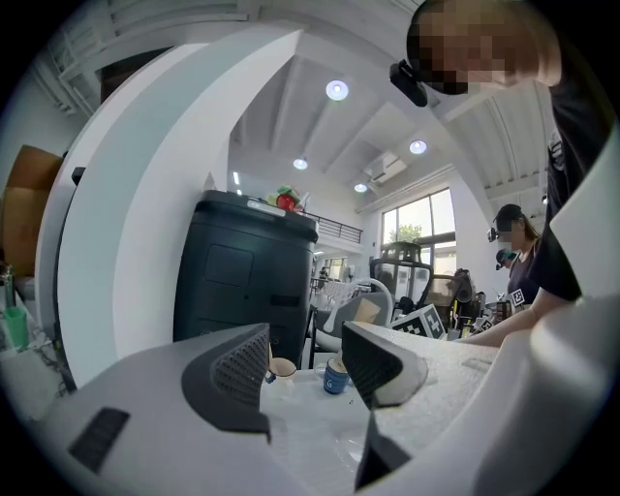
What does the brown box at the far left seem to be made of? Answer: It seems to be made of cardboard.
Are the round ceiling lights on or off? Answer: Switched on
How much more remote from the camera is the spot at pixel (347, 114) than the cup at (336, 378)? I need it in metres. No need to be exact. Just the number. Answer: 3.2
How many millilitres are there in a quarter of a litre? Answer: There are 250 millilitres in a quarter of a litre.
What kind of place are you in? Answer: You are in a bright indoor workspace with a high white ceiling and large windows.
